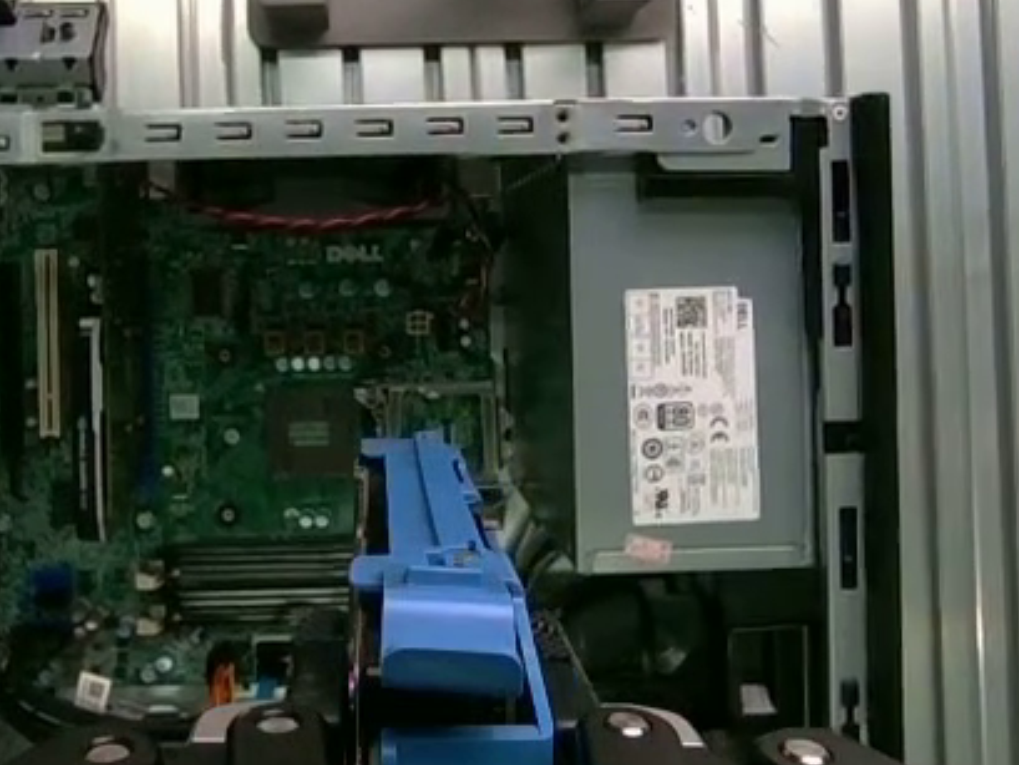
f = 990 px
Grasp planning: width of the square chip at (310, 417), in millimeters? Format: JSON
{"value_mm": 42}
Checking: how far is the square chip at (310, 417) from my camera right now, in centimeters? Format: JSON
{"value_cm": 45.8}
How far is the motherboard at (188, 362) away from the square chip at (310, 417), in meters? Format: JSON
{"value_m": 0.062}
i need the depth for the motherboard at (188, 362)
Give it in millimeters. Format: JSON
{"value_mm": 459}
